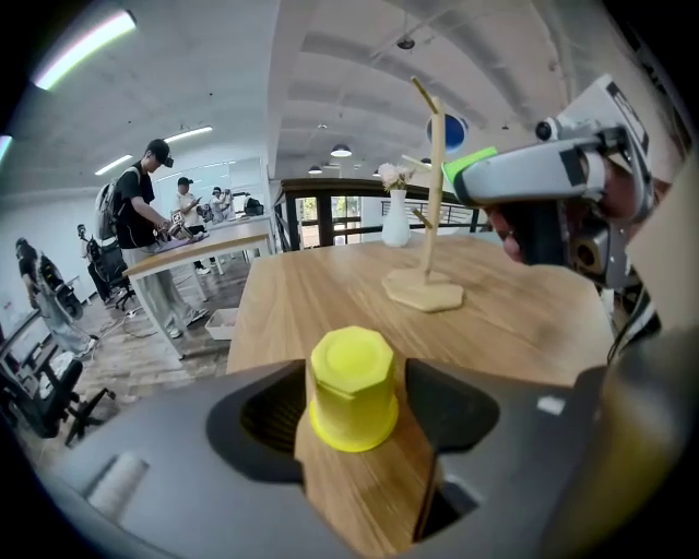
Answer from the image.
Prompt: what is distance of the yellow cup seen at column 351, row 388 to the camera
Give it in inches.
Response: ~2.9in

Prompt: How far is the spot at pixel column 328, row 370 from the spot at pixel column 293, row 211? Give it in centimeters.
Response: ~69.5cm

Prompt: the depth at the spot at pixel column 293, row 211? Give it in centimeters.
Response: ~63.7cm

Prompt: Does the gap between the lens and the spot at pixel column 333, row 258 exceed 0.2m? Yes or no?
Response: Yes

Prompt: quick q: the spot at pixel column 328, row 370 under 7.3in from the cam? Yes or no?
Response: Yes

